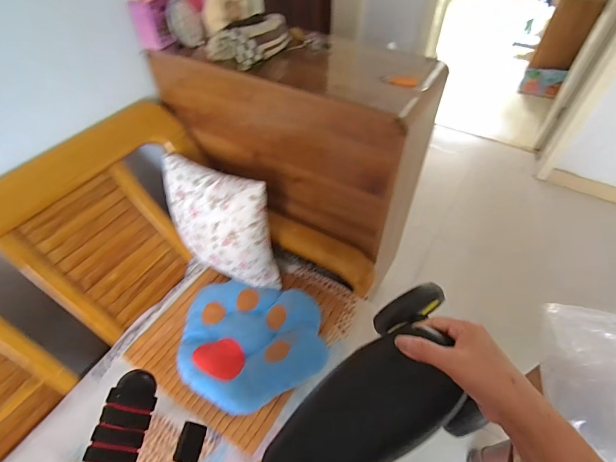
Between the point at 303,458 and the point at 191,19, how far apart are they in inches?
40.02

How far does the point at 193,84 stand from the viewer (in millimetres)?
975

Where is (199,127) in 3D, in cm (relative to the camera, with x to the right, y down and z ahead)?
(-33.7, -32.1, 107.6)

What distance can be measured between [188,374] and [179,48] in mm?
875

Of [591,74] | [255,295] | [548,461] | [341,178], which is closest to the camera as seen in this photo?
[548,461]

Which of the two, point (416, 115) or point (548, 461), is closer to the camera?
point (548, 461)

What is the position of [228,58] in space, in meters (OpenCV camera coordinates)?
(-0.200, -0.432, 0.873)

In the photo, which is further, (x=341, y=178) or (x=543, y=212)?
(x=543, y=212)

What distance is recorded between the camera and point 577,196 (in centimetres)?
187.6

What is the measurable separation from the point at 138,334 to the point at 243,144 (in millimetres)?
630

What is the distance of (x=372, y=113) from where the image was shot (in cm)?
74.0

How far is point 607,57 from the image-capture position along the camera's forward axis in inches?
67.27

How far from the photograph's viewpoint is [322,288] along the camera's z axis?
3.649ft

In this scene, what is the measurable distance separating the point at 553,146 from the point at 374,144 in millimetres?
1814

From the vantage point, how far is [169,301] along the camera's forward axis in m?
1.062

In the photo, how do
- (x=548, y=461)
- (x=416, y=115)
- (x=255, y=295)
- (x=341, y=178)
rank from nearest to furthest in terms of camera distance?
1. (x=548, y=461)
2. (x=416, y=115)
3. (x=341, y=178)
4. (x=255, y=295)

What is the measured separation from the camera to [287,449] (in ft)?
1.109

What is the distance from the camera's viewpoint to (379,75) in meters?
0.837

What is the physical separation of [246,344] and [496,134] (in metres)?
2.420

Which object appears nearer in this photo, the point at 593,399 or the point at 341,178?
the point at 593,399

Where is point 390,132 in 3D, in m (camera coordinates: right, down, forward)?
(0.175, -0.210, 0.738)

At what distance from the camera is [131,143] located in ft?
3.316

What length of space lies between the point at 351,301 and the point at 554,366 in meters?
0.522
